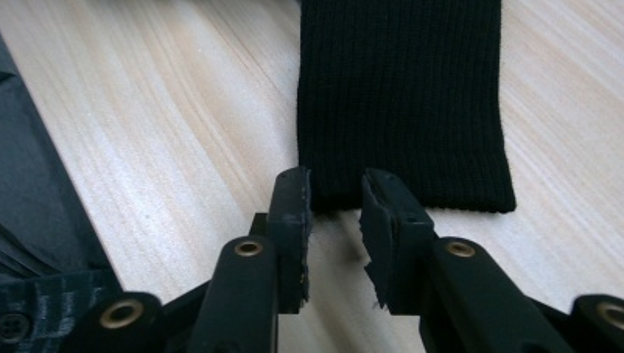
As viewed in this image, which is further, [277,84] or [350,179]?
[277,84]

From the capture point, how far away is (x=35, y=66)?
0.13 m

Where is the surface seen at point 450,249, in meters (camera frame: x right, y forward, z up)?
(0.027, 0.066, -0.014)

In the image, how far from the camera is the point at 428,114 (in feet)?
0.41

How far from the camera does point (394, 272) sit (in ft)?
0.23

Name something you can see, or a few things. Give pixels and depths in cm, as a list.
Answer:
- ribbed cuff (400, 90): 12.7 cm

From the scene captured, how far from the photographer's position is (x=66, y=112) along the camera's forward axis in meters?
0.12

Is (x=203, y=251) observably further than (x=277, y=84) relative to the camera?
No

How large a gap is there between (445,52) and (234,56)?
0.09 metres

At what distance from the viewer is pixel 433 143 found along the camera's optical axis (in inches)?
4.85

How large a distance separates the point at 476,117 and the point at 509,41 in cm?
4.5

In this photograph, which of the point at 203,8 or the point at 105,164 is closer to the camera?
the point at 105,164

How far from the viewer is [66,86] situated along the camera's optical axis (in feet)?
0.42

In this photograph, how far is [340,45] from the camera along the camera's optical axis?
0.13m

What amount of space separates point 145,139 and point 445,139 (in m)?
0.11

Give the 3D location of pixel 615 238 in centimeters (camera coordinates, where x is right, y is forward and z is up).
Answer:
(10.4, 11.7, -2.1)

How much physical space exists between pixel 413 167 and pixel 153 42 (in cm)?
11.5

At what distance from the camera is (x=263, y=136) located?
125 mm
